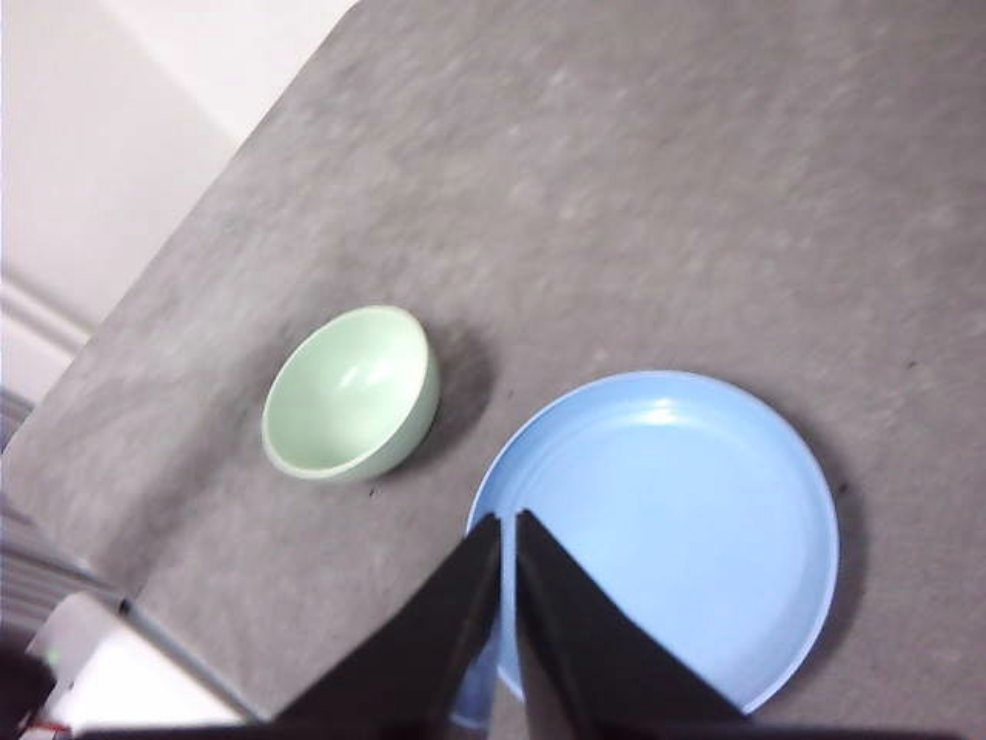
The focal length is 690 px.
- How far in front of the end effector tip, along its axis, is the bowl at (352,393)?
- Still 40.4 cm.
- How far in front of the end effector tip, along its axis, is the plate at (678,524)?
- Still 22.0 cm.
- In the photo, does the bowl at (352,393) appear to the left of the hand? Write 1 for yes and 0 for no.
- 1
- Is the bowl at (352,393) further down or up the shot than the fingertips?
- In the shot, the bowl at (352,393) appears further up.
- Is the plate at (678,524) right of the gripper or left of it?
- Hmm, right.
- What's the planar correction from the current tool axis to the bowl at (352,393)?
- The alignment correction needed for the bowl at (352,393) in the end effector's frame is 12.2 cm to the left and 14.7 cm down.
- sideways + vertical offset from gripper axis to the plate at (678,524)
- The gripper should go 9.4 cm to the right and 14.6 cm down.
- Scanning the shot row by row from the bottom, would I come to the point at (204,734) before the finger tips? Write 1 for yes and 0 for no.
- 1.
